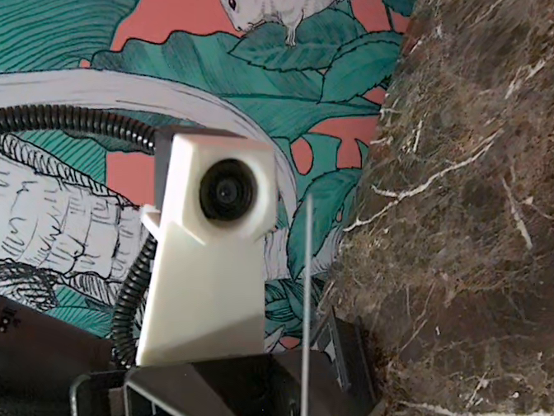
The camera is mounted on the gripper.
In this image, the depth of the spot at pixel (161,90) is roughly 754 mm.
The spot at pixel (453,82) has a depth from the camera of 639 mm.
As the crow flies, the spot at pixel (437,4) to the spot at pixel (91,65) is 436 mm.
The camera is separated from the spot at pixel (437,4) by 761 mm.
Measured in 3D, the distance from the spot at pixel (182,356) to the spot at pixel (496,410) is 278 mm.
